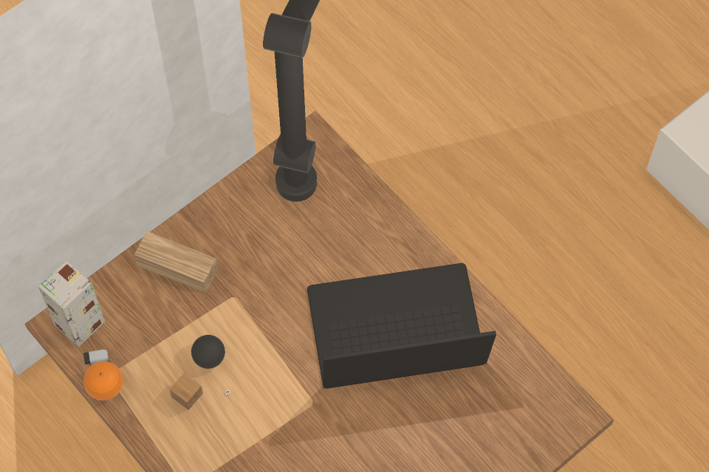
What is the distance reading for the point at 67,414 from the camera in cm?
411.8

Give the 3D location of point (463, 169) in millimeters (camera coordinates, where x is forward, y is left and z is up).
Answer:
(4412, -288, 175)

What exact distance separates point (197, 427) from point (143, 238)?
0.404 m

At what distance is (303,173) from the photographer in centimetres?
340.3

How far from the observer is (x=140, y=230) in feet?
13.240

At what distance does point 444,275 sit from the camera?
3383 millimetres

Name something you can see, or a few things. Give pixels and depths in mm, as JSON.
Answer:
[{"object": "cube", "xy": [186, 391], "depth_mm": 3240}, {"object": "block", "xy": [176, 262], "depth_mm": 3348}]

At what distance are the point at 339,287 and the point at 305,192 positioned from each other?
21.9cm

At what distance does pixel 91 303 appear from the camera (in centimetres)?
323.7

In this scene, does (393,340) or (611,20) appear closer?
(393,340)

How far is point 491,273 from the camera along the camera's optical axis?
14.057ft

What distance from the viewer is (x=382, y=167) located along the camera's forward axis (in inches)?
173.82

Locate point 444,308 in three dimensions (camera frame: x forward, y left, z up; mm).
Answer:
(3350, -181, -146)

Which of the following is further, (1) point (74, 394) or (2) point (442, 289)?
(1) point (74, 394)

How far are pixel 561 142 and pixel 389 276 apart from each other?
3.991 feet

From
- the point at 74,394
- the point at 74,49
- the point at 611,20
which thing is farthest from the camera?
the point at 611,20

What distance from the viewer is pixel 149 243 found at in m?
3.366

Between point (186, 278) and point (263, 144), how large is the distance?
1.145 metres
